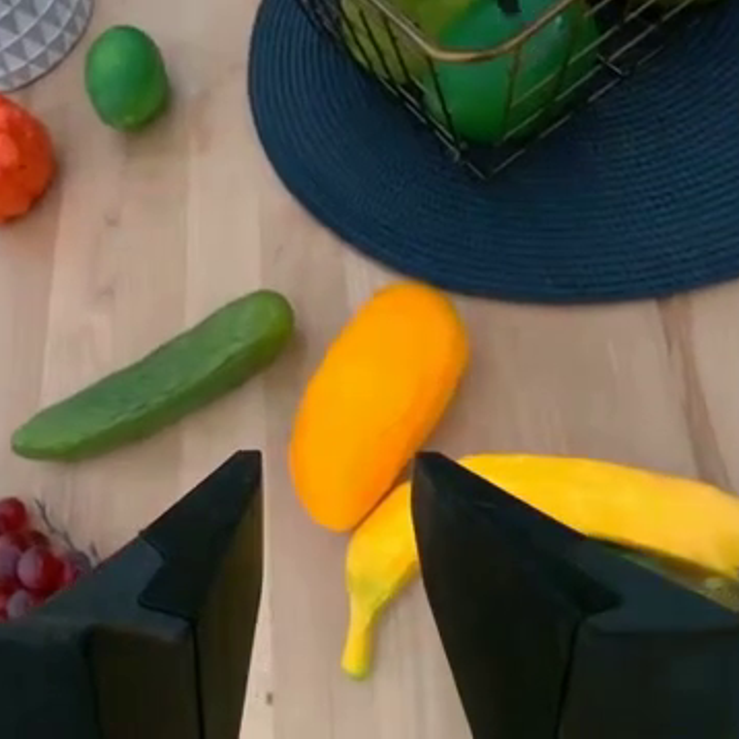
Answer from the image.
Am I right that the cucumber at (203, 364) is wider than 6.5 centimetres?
nope

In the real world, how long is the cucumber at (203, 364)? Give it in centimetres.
15.4 centimetres

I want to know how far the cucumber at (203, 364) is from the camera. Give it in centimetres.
32.6 centimetres

